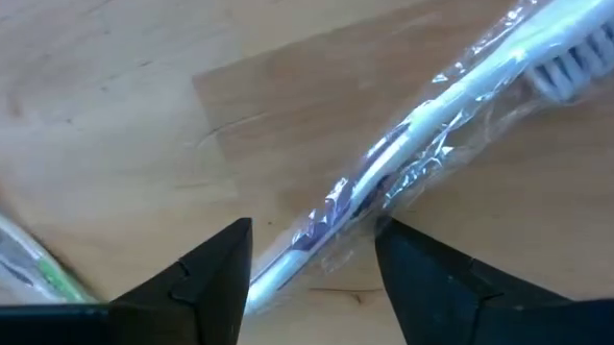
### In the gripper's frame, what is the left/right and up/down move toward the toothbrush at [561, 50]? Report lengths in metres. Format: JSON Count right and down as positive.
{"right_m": 0.048, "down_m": -0.056}

